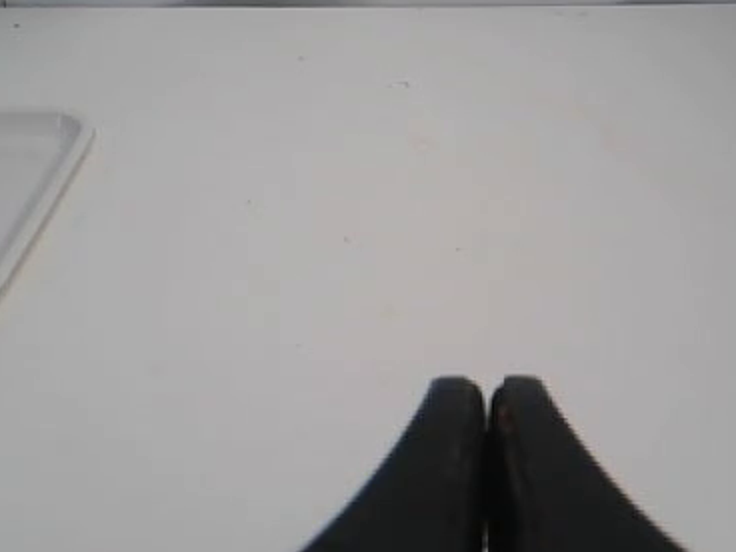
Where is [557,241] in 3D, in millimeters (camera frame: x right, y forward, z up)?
(89, 459, 16)

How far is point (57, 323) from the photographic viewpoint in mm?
424

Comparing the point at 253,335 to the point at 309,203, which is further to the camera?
the point at 309,203

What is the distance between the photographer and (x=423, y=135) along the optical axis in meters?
0.546

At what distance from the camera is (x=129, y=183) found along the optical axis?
0.514 metres

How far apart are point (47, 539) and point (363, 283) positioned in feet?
0.538

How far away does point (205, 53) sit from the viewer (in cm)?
64.6

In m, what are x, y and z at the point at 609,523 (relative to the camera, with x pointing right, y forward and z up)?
(0.020, 0.082, -0.021)

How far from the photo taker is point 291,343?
0.407 meters

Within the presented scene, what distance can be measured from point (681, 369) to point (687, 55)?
1.030 feet

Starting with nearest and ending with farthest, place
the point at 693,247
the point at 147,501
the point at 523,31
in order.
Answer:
the point at 147,501, the point at 693,247, the point at 523,31

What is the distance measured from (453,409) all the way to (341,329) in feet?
1.006

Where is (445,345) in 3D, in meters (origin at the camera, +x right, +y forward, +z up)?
(0.031, 0.401, -0.028)

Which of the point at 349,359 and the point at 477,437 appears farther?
the point at 349,359

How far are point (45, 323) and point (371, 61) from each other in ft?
0.956

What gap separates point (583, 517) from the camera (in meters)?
0.083

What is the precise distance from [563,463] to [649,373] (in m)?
0.303

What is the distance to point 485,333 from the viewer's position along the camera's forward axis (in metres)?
0.406

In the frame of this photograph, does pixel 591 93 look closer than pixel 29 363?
No

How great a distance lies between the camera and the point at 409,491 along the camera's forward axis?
0.089 m

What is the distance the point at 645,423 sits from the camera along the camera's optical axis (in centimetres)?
36.0

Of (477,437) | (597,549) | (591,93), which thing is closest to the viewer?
(597,549)

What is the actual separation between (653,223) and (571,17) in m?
0.266
